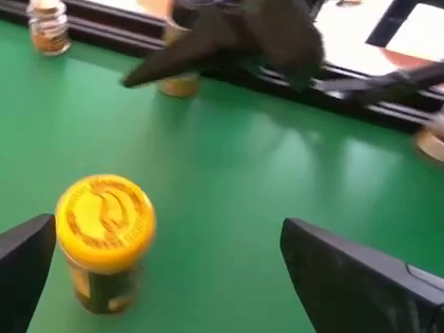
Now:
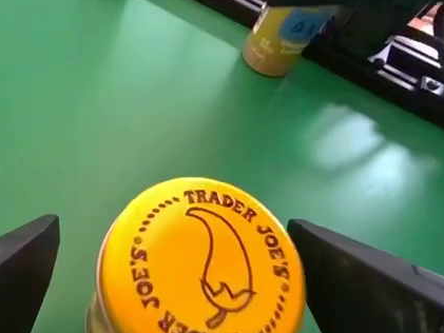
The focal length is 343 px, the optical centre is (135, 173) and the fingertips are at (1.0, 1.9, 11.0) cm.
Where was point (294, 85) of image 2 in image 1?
[203, 99]
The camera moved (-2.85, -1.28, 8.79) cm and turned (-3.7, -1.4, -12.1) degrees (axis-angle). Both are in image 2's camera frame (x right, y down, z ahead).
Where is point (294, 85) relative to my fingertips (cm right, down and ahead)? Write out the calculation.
In image 1: (203, 99)
Lens distortion: small
Without the rotation = (203, 99) rotated by (3.7, 1.4, 12.1) degrees = (229, 92)
Disparity in x = 229 − 294 = -65 px
Pixels from centre = 229 − 135 = 94 px
Depth = (focal length × move right − pixels from centre × move ahead) ÷ disparity = (343 × (-2.85) − 94 × 8.79) ÷ (-65) = (-977.55 − 826.26) ÷ (-65) = -1803.81 ÷ (-65) = 27.8 cm
Right of the camera = (x − centre x) × depth ÷ focal length = (294 − 135) × 27.8 ÷ 343 = 12.9 cm
Down from the camera = (y − centre y) × depth ÷ focal length = (85 − 173) × 27.8 ÷ 343 = -7.1 cm
From the fingertips = (right, down, depth) − fingertips = (12.9, -7.1, 27.8) − (1.0, 1.9, 11.0) = (11.9, -9.0, 16.8) cm
Between the fingers? no
